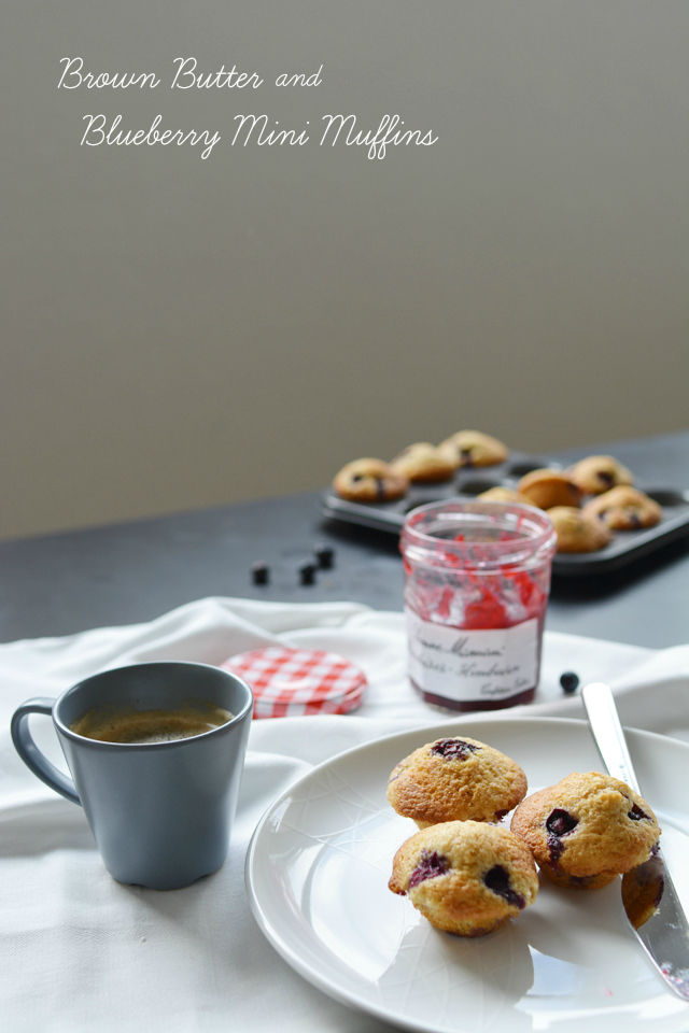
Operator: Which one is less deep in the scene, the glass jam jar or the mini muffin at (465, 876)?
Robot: mini muffin
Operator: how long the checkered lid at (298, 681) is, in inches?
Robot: 2.9
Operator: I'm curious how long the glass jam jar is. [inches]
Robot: 4.0
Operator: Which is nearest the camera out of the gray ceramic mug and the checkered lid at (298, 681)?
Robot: gray ceramic mug
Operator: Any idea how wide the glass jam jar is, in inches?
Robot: 2.7
